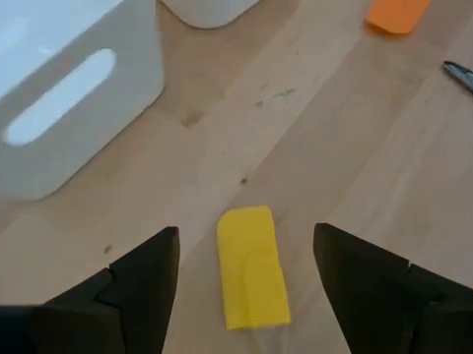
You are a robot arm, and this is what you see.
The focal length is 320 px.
Question: Along the line the hand is pointing, how far ahead of the fingertips does the white bin at pixel (31, 75) lie?
Answer: 3.0 centimetres

Question: Calculate the gripper-frame translation, excluding approach, that aligns the gripper with the white bin at pixel (31, 75).
Answer: Left: 8.0 centimetres; up: 5.2 centimetres

